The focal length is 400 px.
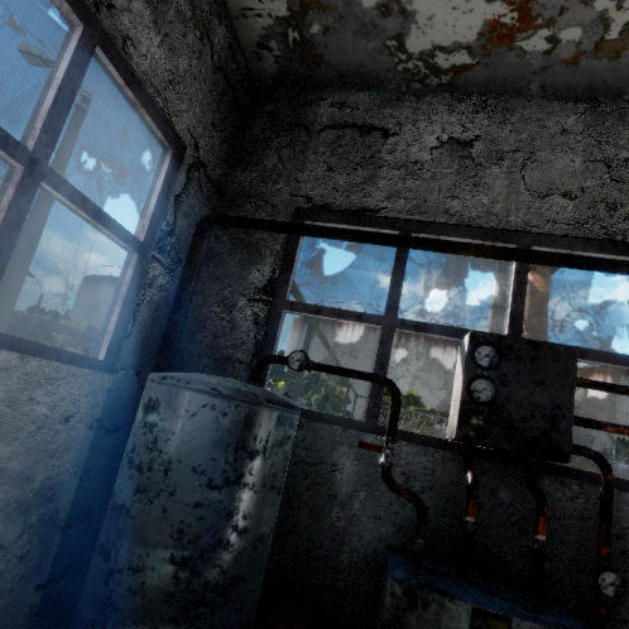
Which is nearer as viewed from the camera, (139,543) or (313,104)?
(139,543)

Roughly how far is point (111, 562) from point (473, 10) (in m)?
5.95

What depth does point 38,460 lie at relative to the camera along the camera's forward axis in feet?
9.97

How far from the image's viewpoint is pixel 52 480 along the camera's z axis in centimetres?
320

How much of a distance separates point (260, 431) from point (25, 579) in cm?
220

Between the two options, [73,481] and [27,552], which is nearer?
[27,552]

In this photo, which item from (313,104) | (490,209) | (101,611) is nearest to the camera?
(101,611)

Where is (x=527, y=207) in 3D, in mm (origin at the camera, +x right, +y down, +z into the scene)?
(2376, -1183, 4631)

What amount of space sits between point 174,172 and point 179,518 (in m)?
3.34

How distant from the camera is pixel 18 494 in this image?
2.90 m

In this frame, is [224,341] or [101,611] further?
[224,341]

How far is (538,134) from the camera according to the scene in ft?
16.0

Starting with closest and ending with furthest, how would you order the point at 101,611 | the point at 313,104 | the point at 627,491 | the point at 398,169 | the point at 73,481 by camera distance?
the point at 101,611 → the point at 73,481 → the point at 627,491 → the point at 398,169 → the point at 313,104

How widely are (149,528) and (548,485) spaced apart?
3.53 metres

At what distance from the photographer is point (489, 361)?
3.81 meters

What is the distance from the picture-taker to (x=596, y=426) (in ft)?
12.1

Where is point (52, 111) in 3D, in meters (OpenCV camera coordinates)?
(-1.82, -1.39, 2.80)

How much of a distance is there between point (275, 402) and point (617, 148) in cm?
471

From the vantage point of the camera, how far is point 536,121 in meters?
4.93

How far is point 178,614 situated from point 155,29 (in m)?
4.72

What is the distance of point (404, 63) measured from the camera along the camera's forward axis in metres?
4.98

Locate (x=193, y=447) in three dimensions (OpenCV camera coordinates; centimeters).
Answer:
(-91, 101, 298)

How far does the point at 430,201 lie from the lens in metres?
4.84
